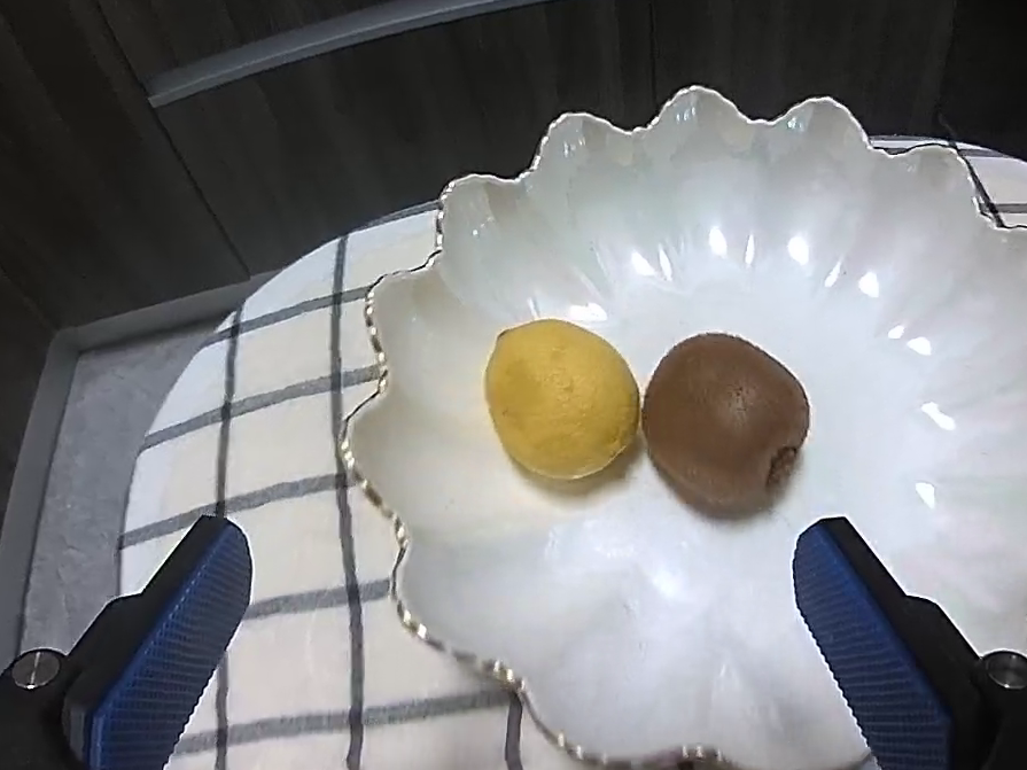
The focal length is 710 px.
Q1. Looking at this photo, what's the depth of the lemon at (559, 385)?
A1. 252 millimeters, roughly.

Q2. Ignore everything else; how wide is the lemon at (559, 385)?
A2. That'd be about 54 millimeters.

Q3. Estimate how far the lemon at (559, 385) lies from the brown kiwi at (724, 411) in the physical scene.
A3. Close to 59 millimeters.

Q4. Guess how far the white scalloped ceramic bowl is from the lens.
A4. It's roughly 239 millimeters from the lens.

